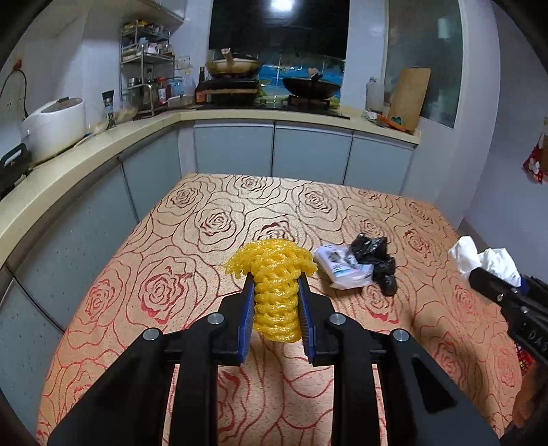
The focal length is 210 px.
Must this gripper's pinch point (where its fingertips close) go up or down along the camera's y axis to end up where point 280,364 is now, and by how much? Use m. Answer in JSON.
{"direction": "down", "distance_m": 0.090}

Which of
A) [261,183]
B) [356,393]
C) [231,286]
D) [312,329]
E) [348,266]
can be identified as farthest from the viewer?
[261,183]

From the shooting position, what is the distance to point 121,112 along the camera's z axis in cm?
68.5

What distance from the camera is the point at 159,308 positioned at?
0.649 feet

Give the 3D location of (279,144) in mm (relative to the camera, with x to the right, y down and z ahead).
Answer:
(26, -370, 884)

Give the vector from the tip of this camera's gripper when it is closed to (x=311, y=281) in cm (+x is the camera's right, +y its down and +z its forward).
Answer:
(4.5, 3.0, 11.7)

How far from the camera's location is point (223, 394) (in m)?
0.136

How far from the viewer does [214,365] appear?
0.185ft

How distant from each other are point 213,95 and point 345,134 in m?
0.759

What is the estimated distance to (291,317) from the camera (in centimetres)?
9.5

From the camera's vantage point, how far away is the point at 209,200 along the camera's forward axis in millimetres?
386

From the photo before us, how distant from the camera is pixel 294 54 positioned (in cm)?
102.0

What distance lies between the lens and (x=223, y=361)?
62 mm

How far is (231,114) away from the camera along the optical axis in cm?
79.6

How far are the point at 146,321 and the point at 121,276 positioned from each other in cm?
8.6

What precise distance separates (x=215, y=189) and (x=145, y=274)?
0.238 meters

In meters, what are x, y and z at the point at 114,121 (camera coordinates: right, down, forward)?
(-0.720, -0.482, 0.661)

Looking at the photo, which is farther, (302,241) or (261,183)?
(261,183)

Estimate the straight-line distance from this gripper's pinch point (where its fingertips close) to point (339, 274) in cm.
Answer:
10.1

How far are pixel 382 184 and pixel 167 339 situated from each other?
1.160m

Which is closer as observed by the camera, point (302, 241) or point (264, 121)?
point (302, 241)

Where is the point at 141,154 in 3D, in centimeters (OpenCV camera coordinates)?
(-42.6, -23.8, 55.4)

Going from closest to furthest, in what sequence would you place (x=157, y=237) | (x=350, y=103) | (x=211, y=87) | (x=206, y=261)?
1. (x=206, y=261)
2. (x=157, y=237)
3. (x=211, y=87)
4. (x=350, y=103)

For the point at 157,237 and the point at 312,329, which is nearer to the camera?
the point at 312,329

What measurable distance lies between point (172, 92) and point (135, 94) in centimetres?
26.8

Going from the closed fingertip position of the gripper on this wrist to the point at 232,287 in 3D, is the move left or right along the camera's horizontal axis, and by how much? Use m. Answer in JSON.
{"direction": "left", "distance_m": 0.047}

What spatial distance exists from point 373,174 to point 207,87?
0.933 m
